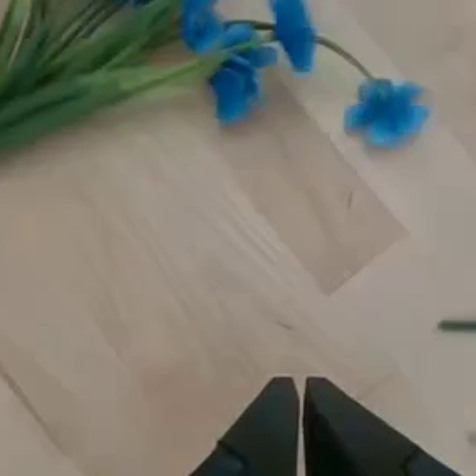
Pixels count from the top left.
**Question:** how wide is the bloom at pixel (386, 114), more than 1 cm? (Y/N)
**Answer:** Y

